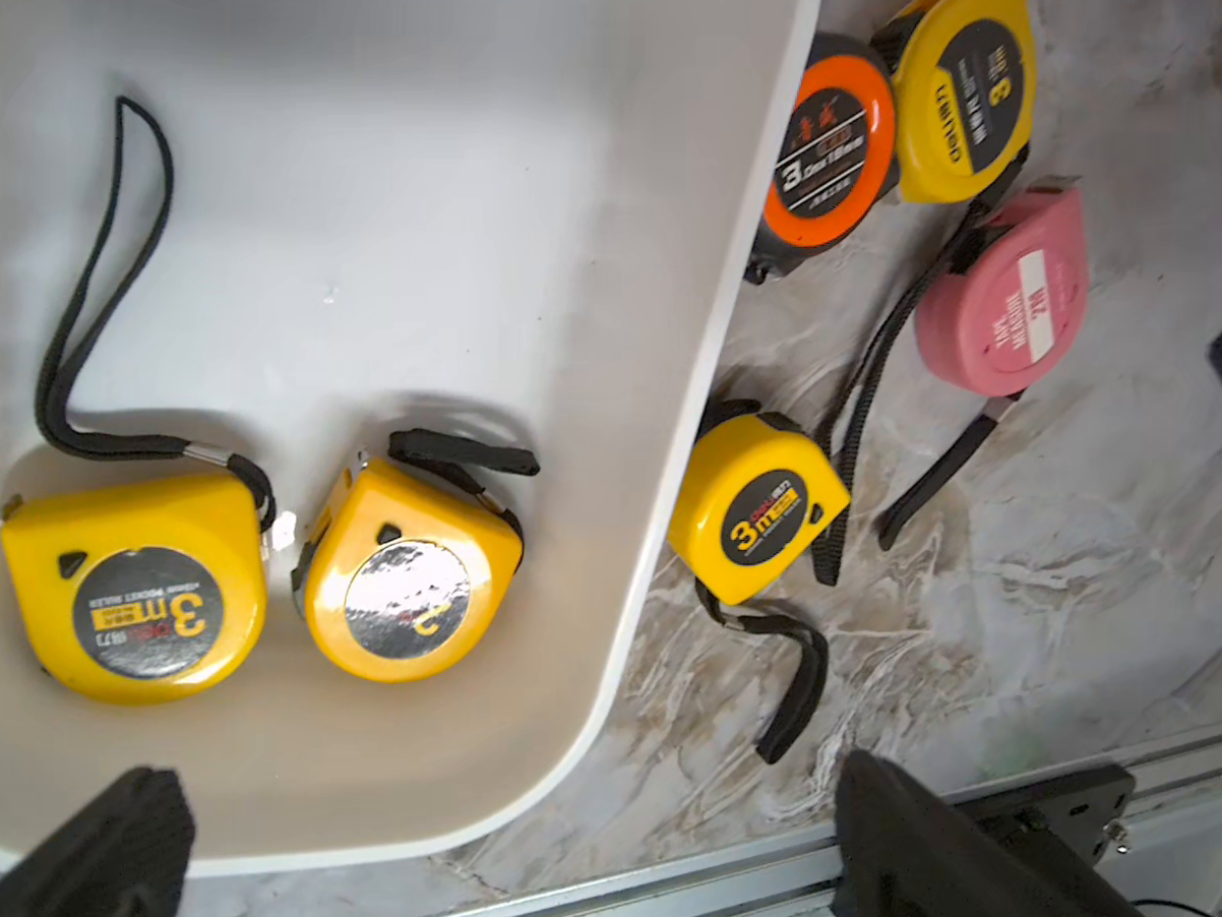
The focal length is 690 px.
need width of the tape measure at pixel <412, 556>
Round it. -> around 2 in
